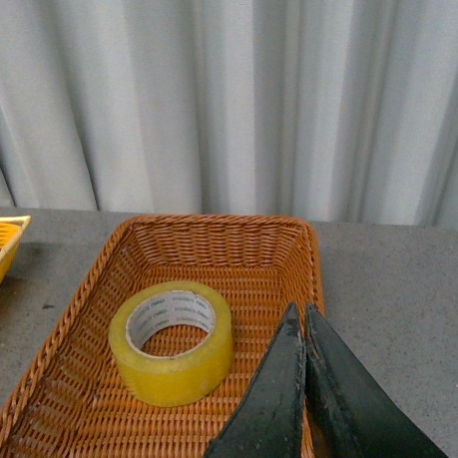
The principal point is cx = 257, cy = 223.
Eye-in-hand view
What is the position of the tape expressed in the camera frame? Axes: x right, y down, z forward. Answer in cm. (-7.0, 13.1, 33.0)
